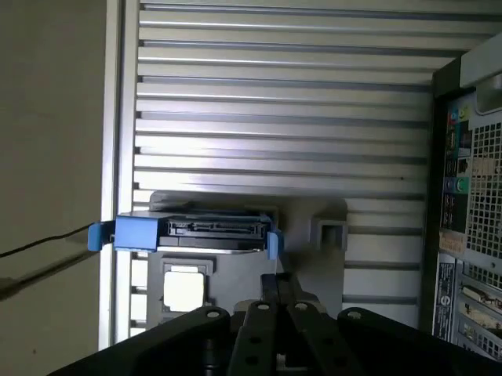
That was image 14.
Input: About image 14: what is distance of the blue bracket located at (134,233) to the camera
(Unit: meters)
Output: 0.190
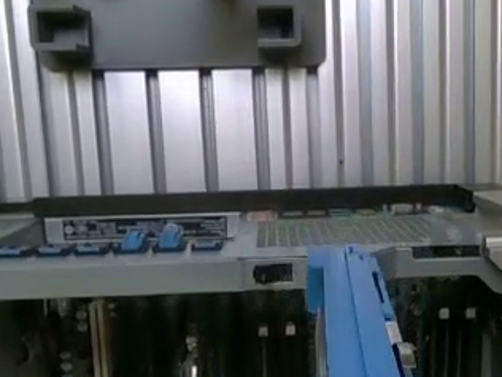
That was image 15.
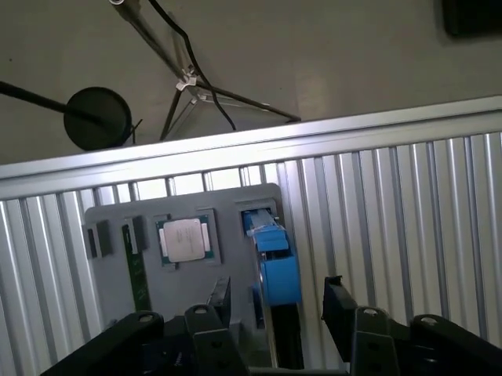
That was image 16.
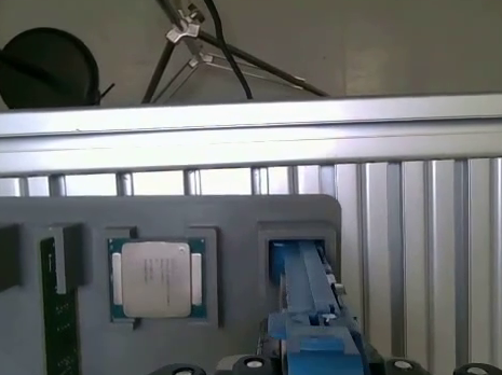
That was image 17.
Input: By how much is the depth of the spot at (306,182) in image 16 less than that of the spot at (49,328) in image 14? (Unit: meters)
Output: 0.832
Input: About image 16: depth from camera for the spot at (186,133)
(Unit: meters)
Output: 1.090
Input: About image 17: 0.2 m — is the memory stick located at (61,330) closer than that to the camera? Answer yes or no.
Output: No.
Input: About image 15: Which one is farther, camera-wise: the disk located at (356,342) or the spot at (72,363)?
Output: spot at (72,363)
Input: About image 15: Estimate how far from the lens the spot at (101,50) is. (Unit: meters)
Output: 0.465
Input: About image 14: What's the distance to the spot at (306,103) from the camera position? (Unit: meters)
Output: 0.345
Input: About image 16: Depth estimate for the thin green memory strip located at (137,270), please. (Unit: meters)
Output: 0.316
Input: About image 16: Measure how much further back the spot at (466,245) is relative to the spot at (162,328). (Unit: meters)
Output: 0.224
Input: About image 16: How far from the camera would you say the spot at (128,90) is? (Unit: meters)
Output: 1.102
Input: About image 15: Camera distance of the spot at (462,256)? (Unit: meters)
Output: 0.329
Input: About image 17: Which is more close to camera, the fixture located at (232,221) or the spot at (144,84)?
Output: fixture located at (232,221)
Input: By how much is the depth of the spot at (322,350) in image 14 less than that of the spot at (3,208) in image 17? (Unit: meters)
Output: 0.174
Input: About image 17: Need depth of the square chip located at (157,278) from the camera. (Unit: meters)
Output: 0.236
